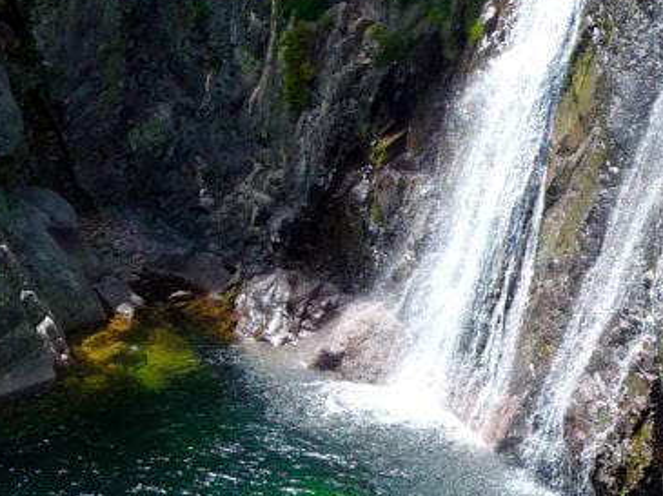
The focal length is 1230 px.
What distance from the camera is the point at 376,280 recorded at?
27549 mm

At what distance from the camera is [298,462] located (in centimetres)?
2195

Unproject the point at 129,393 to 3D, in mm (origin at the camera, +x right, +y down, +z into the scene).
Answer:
(-4067, 2942, 25585)

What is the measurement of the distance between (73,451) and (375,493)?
237 inches

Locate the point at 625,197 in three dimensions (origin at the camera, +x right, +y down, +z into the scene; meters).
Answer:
(4.97, -0.86, 20.41)

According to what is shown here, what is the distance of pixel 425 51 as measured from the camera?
27.5 metres

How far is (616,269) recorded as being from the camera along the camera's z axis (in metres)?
20.2

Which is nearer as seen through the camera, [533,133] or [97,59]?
[533,133]

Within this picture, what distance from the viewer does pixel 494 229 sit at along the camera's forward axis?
78.8ft

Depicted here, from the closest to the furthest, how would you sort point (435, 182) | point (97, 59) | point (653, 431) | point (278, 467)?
point (653, 431), point (278, 467), point (435, 182), point (97, 59)

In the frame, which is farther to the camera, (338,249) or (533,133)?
(338,249)

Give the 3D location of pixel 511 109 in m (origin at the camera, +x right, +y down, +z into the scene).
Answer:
(3.60, -2.76, 24.27)

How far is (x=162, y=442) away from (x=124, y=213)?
36.6 feet

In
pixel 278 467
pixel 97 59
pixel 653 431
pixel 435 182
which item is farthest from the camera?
pixel 97 59

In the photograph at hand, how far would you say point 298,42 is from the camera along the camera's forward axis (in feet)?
101

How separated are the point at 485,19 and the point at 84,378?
1132 cm

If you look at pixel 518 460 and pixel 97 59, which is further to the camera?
pixel 97 59

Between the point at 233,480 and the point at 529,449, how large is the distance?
5.13 m

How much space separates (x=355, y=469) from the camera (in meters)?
21.5

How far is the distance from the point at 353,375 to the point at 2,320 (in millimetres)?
7178

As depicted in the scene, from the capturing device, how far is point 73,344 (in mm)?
28082

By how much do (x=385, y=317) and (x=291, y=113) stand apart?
6.95 metres

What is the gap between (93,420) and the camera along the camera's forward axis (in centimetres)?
2442
